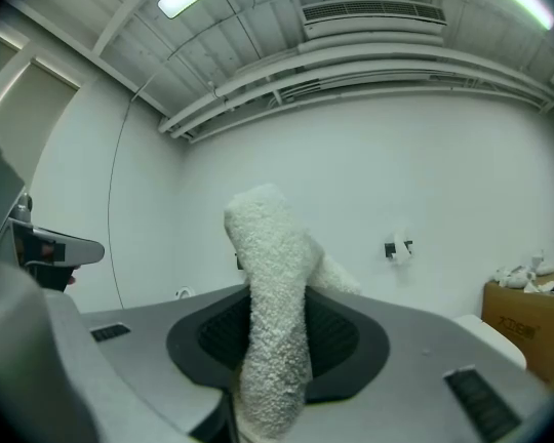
cloth in frame: Y.
farther of the spot at pixel (215, 121) and the spot at pixel (184, 303): spot at pixel (215, 121)
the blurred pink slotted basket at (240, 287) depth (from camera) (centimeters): Blurred pink slotted basket not visible.
dist the spot at pixel (154, 250) to the spot at pixel (247, 123) (centimeters): 189.0
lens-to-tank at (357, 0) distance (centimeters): Not in frame.
